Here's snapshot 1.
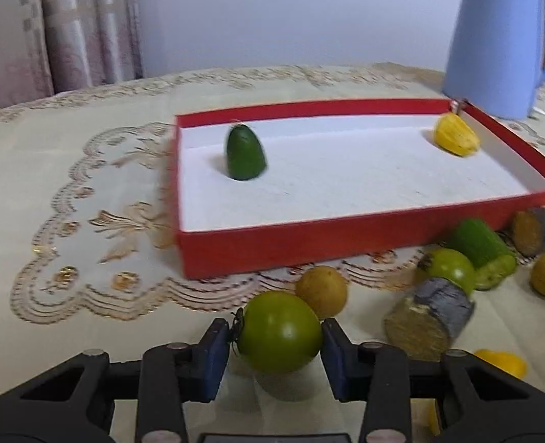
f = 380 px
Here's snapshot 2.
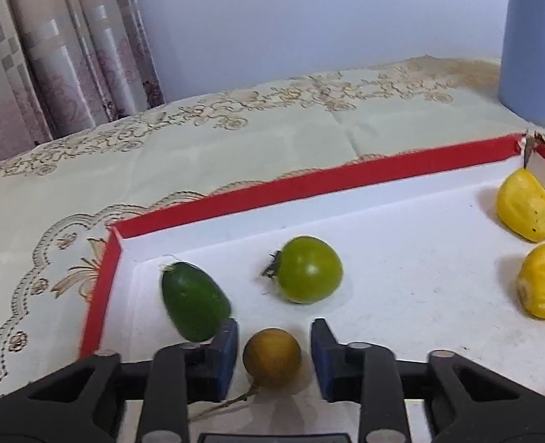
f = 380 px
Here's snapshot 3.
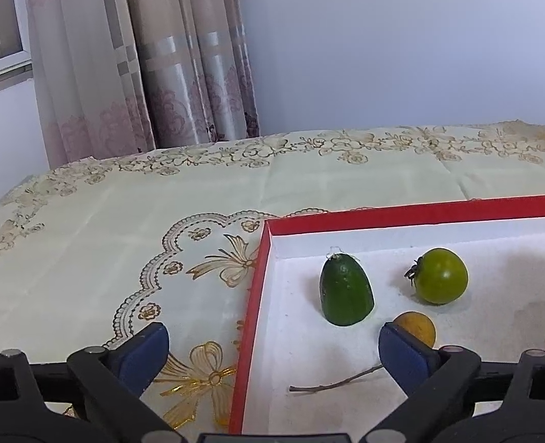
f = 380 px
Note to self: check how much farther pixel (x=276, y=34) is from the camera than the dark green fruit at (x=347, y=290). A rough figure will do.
92 centimetres
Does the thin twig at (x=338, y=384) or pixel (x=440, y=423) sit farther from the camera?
the thin twig at (x=338, y=384)
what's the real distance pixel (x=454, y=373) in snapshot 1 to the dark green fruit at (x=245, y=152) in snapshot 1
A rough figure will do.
24 centimetres
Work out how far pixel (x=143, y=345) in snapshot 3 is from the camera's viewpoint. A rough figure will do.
11 centimetres
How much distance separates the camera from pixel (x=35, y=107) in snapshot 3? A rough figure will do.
80 centimetres
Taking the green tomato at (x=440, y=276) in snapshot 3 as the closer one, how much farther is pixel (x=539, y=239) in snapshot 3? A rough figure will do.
5 centimetres
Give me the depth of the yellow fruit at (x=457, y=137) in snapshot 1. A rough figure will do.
34 centimetres
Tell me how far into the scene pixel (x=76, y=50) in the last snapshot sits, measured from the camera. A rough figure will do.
69 centimetres
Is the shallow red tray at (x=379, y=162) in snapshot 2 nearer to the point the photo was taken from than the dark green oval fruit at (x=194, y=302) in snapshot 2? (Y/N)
N
